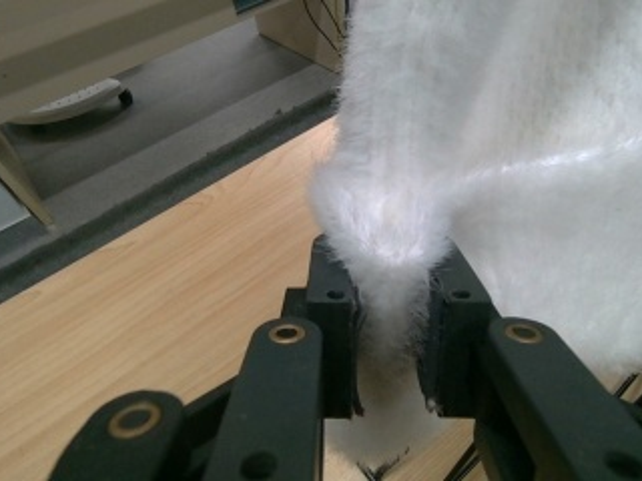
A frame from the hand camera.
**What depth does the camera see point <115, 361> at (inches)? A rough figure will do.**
13 in.

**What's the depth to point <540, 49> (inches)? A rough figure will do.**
4 in.

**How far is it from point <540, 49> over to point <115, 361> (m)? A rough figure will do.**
0.33 m.

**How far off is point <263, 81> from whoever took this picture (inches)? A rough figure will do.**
67 in.

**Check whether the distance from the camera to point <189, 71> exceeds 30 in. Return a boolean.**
True

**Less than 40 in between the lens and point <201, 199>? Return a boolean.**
True

